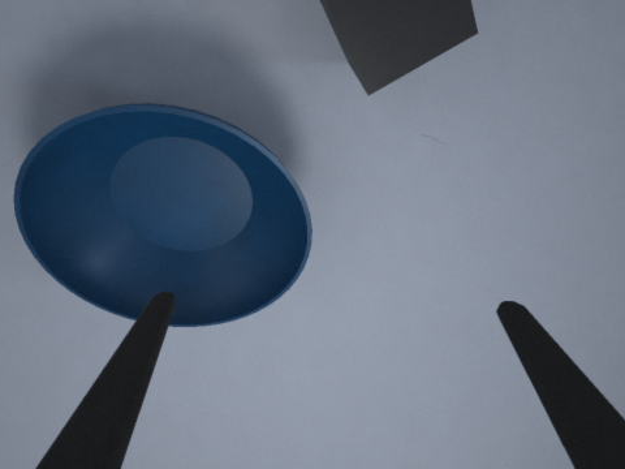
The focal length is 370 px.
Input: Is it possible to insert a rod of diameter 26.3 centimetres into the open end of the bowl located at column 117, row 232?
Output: nope
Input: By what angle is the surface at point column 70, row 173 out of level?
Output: roughly 47 degrees
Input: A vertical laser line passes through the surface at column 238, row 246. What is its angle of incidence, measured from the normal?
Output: roughly 41 degrees
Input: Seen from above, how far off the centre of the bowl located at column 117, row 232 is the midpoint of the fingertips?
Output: roughly 8.0 centimetres
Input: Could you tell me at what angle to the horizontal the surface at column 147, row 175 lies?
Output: roughly 0 degrees
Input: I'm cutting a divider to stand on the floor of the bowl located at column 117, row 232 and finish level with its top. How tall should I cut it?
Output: roughly 3.6 centimetres
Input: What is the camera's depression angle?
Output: roughly 49 degrees
